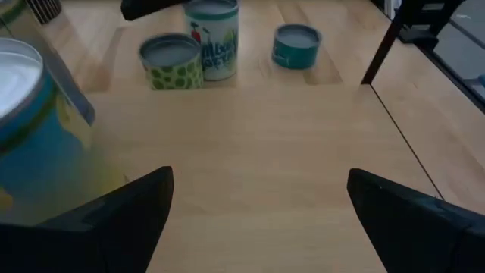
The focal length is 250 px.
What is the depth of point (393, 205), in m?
0.08
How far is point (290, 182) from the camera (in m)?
0.18
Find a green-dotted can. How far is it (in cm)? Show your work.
Pixel: (173, 61)
Edges: (142, 62), (200, 60)
Span in the image = √((200 − 142)² + (62 − 60)²) = 58 px
True span ≈ 5.8 cm
Depth = focal length × true span ÷ span in the image = 250 × 5.8 ÷ 58 = 25.0 cm
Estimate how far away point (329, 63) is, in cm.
34.9
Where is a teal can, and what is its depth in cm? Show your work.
Pixel: (297, 44)
Edges: (274, 43), (317, 50)
Span in the image = √((317 − 274)² + (50 − 43)²) = 44 px
True span ≈ 5.8 cm
Depth = focal length × true span ÷ span in the image = 250 × 5.8 ÷ 44 = 33.0 cm
